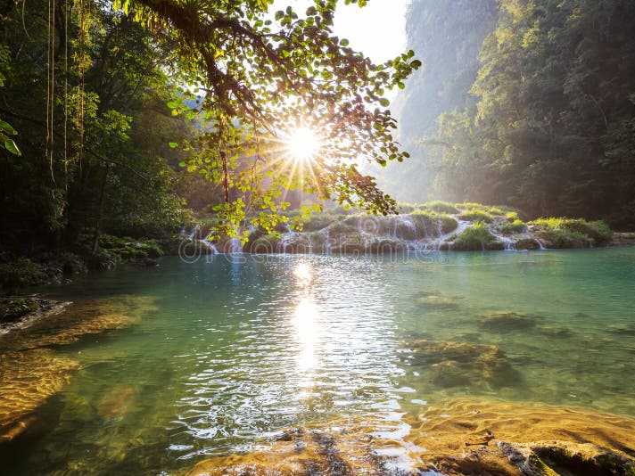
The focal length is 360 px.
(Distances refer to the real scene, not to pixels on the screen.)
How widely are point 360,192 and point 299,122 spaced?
103 cm

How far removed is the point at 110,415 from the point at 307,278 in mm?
10648

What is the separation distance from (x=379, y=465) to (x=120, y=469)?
6.78 ft

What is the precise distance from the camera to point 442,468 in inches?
98.9

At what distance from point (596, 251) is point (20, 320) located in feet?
89.1

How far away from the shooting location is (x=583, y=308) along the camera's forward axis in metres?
8.20

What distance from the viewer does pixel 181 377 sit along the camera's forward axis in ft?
15.7

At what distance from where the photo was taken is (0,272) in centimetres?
1160

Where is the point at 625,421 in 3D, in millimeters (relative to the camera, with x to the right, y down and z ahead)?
(2904, 1727, 3396)

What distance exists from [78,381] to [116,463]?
7.14 feet

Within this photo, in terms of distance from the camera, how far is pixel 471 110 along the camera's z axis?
56460 millimetres

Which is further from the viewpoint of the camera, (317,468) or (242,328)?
(242,328)

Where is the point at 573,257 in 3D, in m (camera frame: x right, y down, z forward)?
(13.68, 1.03, 19.25)

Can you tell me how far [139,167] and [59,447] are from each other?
45.1ft

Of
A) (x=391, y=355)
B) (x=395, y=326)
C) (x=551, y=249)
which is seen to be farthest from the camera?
(x=551, y=249)

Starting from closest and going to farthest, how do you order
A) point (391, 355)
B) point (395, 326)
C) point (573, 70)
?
point (391, 355)
point (395, 326)
point (573, 70)

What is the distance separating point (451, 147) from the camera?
54.0 m

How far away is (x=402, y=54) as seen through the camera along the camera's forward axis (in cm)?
313

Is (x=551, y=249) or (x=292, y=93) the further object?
(x=551, y=249)

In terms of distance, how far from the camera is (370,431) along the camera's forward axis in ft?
10.7

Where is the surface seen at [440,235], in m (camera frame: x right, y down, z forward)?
(10.05, -0.18, 29.33)

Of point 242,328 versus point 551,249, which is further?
point 551,249

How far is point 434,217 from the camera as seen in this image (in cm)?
3050
